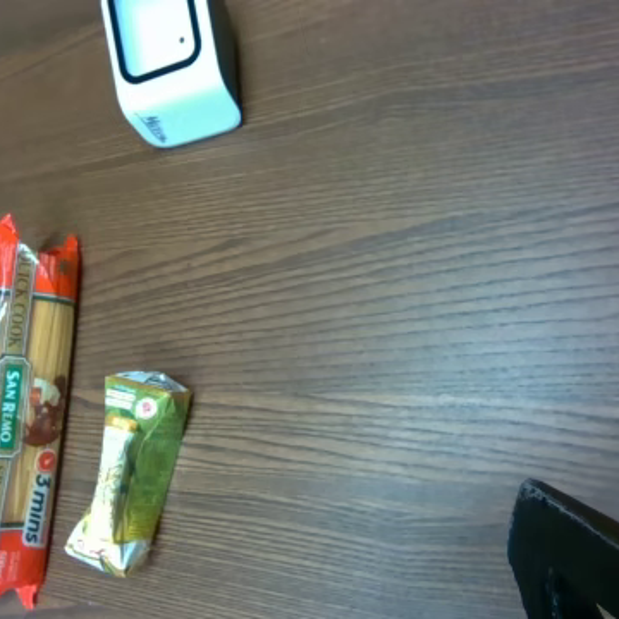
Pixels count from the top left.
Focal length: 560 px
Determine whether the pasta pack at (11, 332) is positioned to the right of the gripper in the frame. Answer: no
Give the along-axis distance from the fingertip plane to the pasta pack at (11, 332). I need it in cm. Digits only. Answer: 32.4
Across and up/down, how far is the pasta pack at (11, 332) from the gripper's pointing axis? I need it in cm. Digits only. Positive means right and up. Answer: [-18.4, -13.3]
